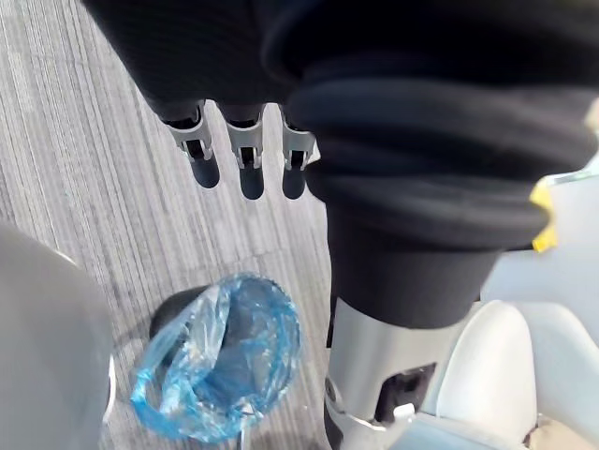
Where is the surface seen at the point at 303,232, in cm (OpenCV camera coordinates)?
(-0.8, -0.4, 81.0)

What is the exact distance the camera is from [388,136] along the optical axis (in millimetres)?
53

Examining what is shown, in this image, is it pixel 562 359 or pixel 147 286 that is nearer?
pixel 147 286

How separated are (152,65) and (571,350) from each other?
1.358 meters

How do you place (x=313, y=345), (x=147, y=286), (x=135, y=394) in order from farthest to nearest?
(x=313, y=345), (x=147, y=286), (x=135, y=394)

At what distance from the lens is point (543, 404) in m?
0.867

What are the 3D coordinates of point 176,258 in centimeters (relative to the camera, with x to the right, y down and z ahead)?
(-26.5, 5.1, 57.8)

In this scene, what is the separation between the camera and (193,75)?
0.073 metres

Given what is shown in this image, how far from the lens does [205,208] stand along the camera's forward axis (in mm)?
630

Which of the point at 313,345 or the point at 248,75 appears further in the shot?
the point at 313,345

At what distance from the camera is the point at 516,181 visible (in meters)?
0.055

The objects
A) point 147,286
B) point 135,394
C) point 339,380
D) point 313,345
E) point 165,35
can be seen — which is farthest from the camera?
point 313,345

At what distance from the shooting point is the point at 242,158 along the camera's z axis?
6.26 inches

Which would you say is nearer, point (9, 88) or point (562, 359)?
point (9, 88)

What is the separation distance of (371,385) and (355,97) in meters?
0.075

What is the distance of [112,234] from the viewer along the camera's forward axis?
0.512 m

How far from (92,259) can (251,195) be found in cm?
45.0

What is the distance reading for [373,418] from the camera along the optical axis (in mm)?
87

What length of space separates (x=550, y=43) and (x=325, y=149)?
39mm

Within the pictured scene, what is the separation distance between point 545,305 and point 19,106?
1.500m

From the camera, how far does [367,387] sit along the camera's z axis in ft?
0.268

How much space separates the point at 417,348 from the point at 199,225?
60.2cm

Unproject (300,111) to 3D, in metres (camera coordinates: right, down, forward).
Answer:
(-0.001, -0.027, 0.063)
